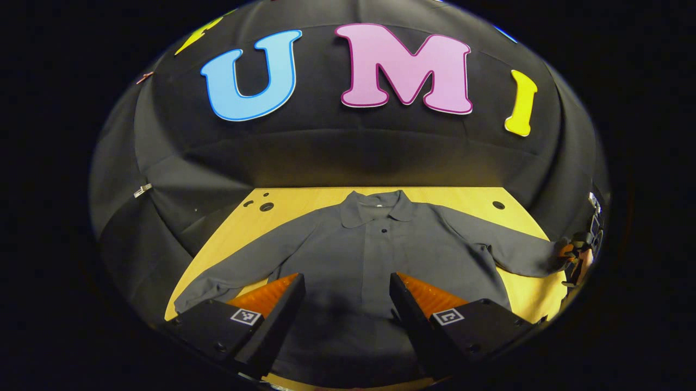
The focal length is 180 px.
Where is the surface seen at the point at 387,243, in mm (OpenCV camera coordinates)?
(94, 115, 382)

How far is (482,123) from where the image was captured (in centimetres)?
32.1

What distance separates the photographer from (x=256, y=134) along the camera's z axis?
44.4 centimetres

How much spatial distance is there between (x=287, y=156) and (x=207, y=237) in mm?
584

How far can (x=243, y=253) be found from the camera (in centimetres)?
36.7

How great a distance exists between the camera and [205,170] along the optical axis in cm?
54.2

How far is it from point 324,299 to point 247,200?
1.807 ft

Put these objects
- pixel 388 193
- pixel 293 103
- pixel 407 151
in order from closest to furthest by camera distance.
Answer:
1. pixel 293 103
2. pixel 407 151
3. pixel 388 193

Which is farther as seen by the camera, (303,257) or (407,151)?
(407,151)

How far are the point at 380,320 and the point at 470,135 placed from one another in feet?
1.76

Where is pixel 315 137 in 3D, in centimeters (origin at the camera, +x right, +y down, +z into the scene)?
(-9.0, -19.9, 45.3)

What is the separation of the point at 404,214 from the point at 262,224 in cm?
42.2

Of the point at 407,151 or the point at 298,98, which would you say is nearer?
the point at 298,98

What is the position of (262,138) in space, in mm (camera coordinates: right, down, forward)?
(-258, -212, 455)

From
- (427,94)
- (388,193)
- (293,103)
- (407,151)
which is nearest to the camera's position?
(427,94)

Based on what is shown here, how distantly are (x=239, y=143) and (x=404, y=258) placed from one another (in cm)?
60.6

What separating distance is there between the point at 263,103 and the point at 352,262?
50.2 cm

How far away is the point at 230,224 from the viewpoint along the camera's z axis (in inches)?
19.73

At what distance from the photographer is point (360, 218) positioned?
1.533 feet

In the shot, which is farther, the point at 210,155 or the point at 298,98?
the point at 210,155

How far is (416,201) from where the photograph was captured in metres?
0.51

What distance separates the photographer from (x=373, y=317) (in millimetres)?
224

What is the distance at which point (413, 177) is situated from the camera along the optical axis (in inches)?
21.54
